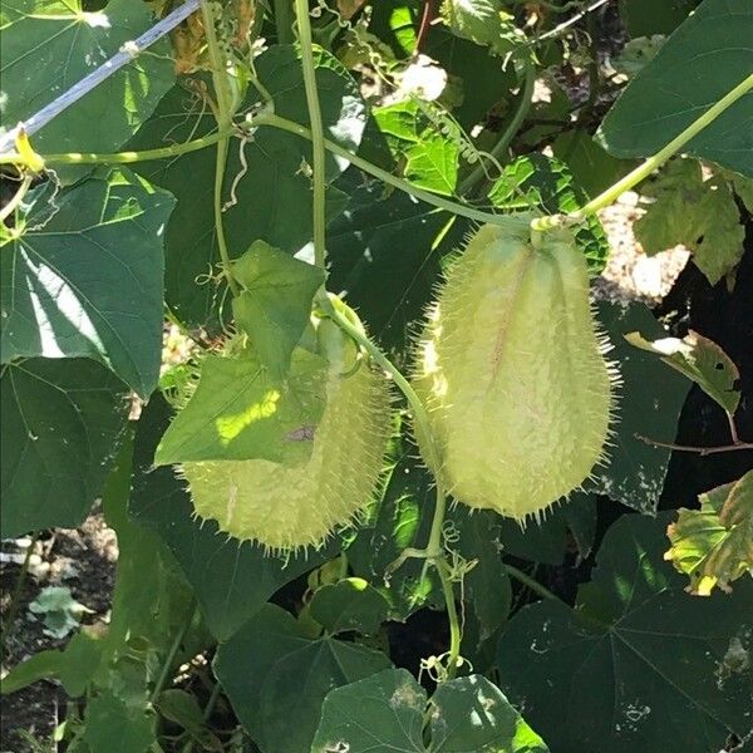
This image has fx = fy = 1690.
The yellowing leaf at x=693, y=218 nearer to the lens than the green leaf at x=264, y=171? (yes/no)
No
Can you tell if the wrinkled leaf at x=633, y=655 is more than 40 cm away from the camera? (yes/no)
Yes
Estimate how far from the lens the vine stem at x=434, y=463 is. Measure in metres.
Looks like 0.785 m.
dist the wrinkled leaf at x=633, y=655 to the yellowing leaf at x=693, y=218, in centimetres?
That's roughly 26.7 cm.
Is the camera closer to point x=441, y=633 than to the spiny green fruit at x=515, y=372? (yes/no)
No
